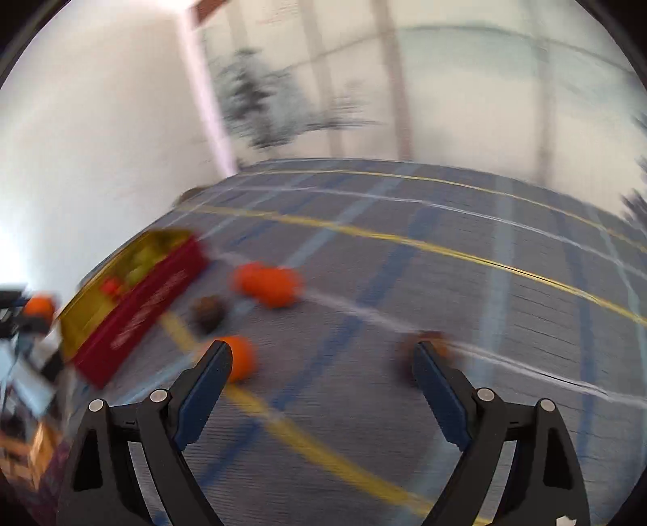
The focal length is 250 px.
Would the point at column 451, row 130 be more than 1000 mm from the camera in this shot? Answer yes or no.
no
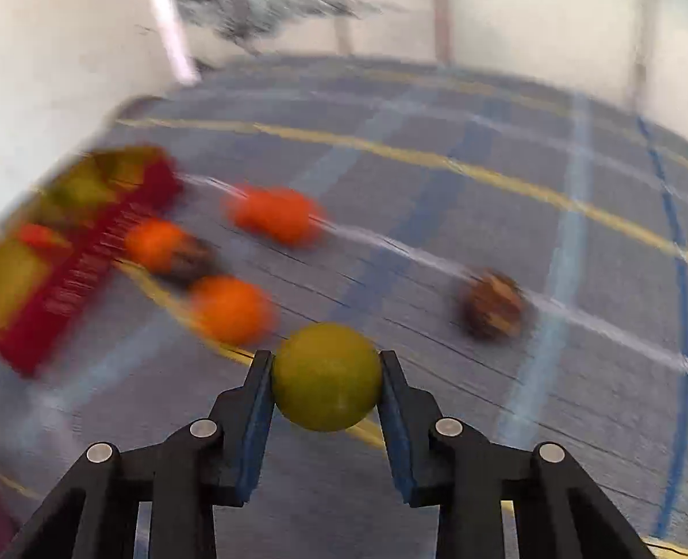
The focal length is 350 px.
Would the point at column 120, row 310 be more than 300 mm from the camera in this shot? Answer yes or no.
no
